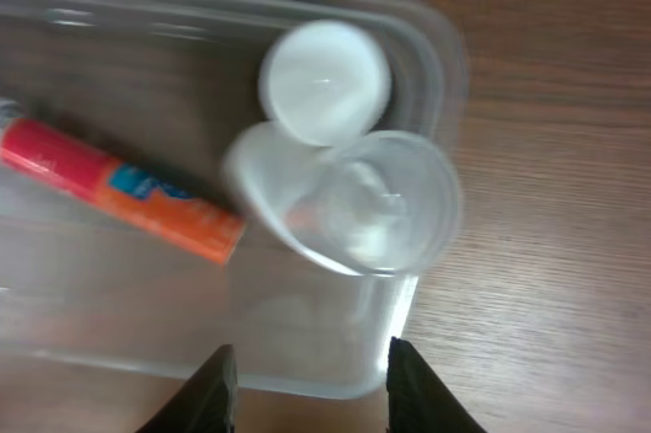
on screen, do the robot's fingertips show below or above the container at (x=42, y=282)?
below
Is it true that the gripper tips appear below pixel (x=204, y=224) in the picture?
yes
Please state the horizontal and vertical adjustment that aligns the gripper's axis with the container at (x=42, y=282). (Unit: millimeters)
left: 166 / down: 73
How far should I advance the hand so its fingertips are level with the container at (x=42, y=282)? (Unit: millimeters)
145
